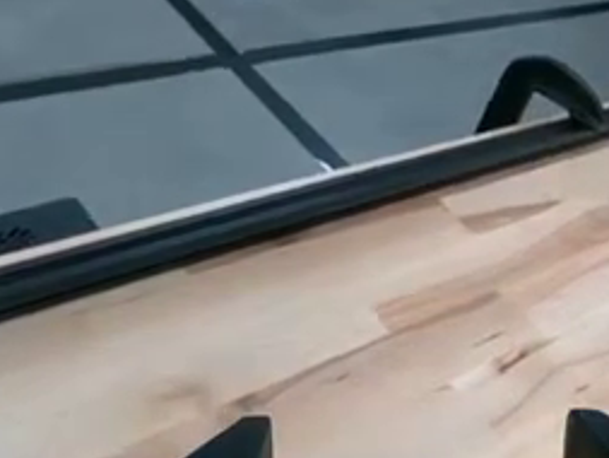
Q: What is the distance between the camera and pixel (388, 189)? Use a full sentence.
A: Relative to the camera, pixel (388, 189) sits at a depth of 55.3 centimetres.
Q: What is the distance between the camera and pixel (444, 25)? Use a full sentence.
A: Relative to the camera, pixel (444, 25) sits at a depth of 299.5 centimetres.
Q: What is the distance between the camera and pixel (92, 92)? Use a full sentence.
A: Relative to the camera, pixel (92, 92) sits at a depth of 213.3 centimetres.
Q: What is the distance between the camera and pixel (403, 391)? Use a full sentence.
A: Relative to the camera, pixel (403, 391) sits at a depth of 42.9 centimetres.
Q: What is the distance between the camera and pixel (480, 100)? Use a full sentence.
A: Relative to the camera, pixel (480, 100) sits at a depth of 261.5 centimetres.
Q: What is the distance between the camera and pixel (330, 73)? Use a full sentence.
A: Relative to the camera, pixel (330, 73) sits at a depth of 252.6 centimetres.
